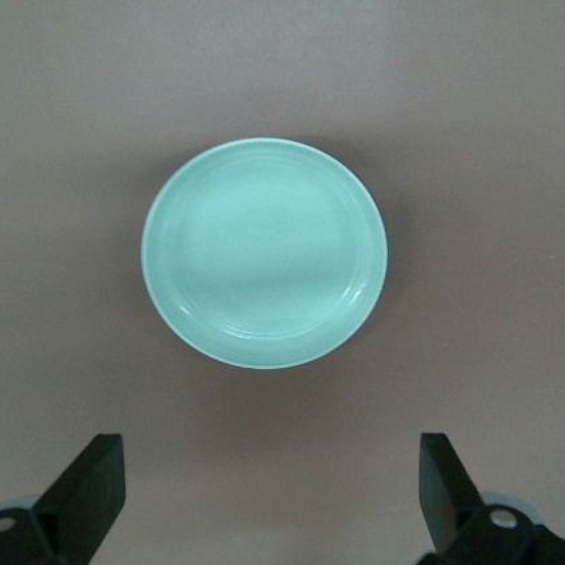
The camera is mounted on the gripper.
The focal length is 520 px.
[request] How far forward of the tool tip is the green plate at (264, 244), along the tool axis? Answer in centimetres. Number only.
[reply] 27.6
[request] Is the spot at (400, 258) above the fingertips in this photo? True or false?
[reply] True
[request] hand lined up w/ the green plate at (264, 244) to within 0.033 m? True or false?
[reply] False
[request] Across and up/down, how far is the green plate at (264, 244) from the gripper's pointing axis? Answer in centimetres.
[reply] left: 2.4, up: 4.4
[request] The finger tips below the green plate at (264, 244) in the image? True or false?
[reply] True
